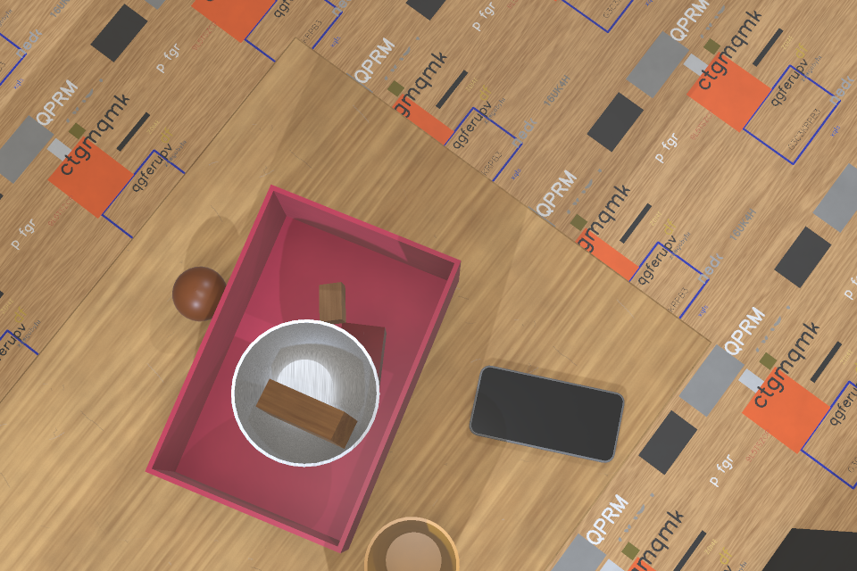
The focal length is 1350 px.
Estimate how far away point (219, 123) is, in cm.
229.4
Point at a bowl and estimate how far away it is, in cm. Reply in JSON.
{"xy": [312, 373], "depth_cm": 134.6}
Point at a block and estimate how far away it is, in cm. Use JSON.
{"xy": [306, 413], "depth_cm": 128.4}
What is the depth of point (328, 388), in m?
1.349
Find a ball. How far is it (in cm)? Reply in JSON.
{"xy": [198, 293], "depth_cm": 136.5}
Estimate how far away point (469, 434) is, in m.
1.396
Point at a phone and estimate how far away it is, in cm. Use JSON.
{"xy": [546, 414], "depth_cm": 139.1}
